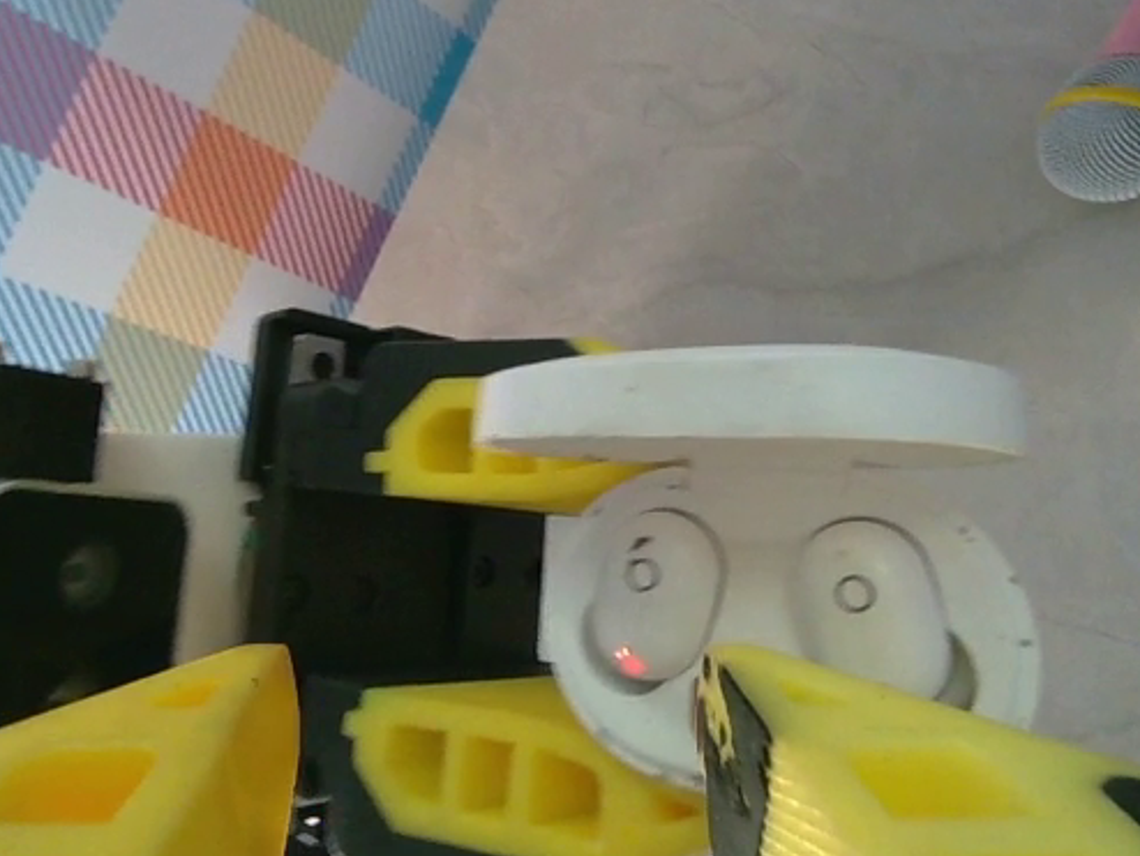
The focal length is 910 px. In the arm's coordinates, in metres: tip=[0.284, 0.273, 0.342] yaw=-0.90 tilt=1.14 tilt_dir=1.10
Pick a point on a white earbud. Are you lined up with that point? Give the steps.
White earbud: at (658, 589)
Going straight down, the gripper lands at: (665, 719)
Gap right in the picture ≈ 0.003 m
Gap up in the picture ≈ 0.014 m
Picture right, in the arm's axes = (cos(yaw), sin(yaw)) = (cos(-0.90), sin(-0.90)) = (0.622, -0.783)
Picture up, in the arm's axes = (-sin(yaw), cos(yaw)) = (0.783, 0.622)
Move = gap right × picture right + gap up × picture up = 0.003 × (0.622, -0.783) + 0.014 × (0.783, 0.622) = (0.013, 0.006) m
New position = tip + move = (0.284, 0.273) + (0.013, 0.006) = (0.297, 0.279) m
Distance to move = √(0.013² + 0.006²) = 0.014 m
Lined up (within 0.02 m)? 0.014 < 0.02, so yes
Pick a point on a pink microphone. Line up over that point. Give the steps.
Pink microphone: at (1120, 128)
Going straight down, the gripper lands at: (665, 719)
Gap right in the picture ≈ 0.071 m
Gap up in the picture ≈ 0.222 m
Picture right, in the arm's axes = (cos(yaw), sin(yaw)) = (cos(-0.90), sin(-0.90)) = (0.622, -0.783)
Picture up, in the arm's axes = (-sin(yaw), cos(yaw)) = (0.783, 0.622)
Move = gap right × picture right + gap up × picture up = 0.071 × (0.622, -0.783) + 0.222 × (0.783, 0.622) = (0.218, 0.082) m
New position = tip + move = (0.284, 0.273) + (0.218, 0.082) = (0.502, 0.355) m
Distance to move = √(0.218² + 0.082²) = 0.233 m
Already lined up (within 0.02 m)? 0.233 ≥ 0.02, so no
